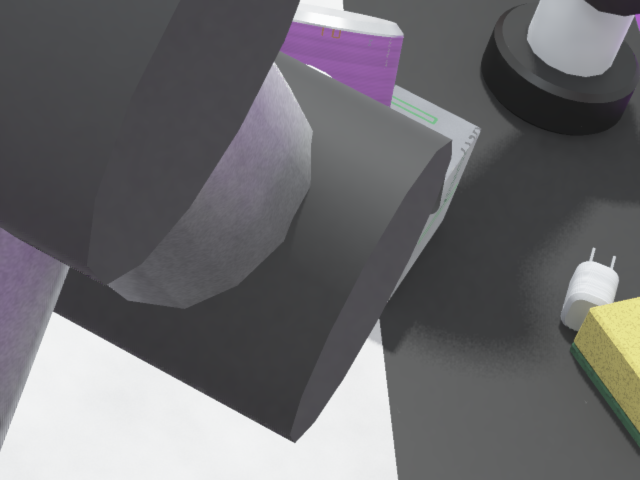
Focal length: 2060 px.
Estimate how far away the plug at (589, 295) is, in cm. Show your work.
True span ≈ 4.0 cm
Opposite edges: (576, 330), (602, 265)
Span in the image = √((602 - 576)² + (330 - 265)²) = 70 px
Distance = focal length × true span / span in the image = 2060 × 4.0 / 70 = 117.7 cm
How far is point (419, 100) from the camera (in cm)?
116.2
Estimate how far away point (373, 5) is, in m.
1.346
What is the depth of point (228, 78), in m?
0.469
